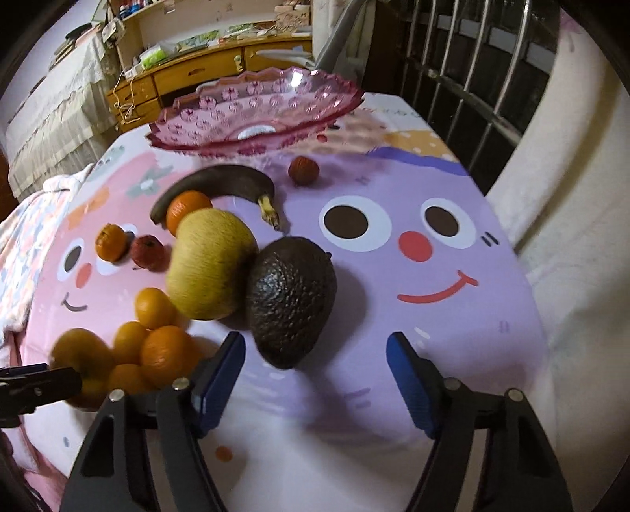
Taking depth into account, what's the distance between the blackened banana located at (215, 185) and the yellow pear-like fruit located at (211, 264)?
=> 12.9 cm
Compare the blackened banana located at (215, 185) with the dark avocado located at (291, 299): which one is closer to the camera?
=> the dark avocado
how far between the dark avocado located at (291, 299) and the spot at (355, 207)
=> 13.2 cm
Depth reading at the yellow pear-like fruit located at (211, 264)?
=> 12.4 cm
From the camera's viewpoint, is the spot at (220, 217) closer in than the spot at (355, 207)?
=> yes
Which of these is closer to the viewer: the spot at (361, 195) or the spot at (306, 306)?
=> the spot at (306, 306)
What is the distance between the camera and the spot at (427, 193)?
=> 23.7 cm
